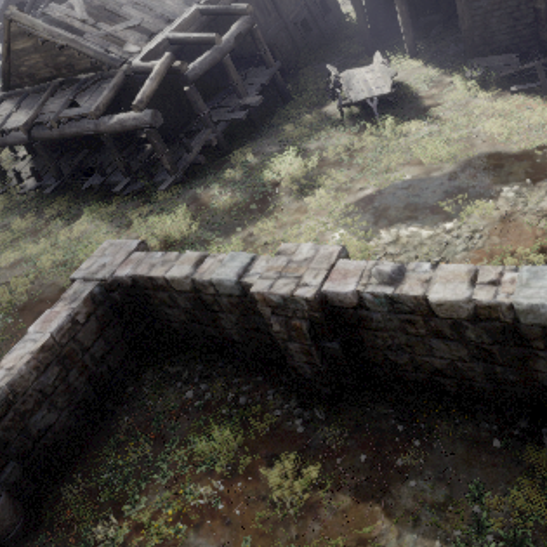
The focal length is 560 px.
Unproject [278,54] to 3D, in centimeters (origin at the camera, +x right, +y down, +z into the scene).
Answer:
(26, -1062, 2553)

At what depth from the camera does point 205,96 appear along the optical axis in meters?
22.1

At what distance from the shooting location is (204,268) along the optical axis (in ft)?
35.2

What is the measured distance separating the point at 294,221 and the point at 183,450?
7.02 m

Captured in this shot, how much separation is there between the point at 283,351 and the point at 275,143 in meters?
10.9

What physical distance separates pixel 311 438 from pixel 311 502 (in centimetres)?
108

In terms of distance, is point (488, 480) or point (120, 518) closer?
point (488, 480)

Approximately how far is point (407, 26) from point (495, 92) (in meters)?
5.22

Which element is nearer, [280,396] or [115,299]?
[280,396]

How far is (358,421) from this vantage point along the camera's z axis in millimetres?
9903

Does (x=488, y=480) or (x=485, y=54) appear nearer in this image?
(x=488, y=480)

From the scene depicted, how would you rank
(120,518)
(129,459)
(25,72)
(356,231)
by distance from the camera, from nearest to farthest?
1. (120,518)
2. (129,459)
3. (356,231)
4. (25,72)

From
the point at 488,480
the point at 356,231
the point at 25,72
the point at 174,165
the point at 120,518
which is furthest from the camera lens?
the point at 25,72

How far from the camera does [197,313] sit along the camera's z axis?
11485 millimetres

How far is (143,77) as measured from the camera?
1971 cm

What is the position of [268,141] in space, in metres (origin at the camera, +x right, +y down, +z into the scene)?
(-0.18, -4.79, 19.39)

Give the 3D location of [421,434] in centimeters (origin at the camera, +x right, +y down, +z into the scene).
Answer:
(237, 250, 940)

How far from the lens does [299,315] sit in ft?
30.7

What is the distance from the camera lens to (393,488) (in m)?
8.87

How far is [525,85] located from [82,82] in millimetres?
16074

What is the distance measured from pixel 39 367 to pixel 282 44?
20.3m

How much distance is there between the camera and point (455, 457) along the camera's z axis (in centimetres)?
893

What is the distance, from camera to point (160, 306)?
39.3 feet
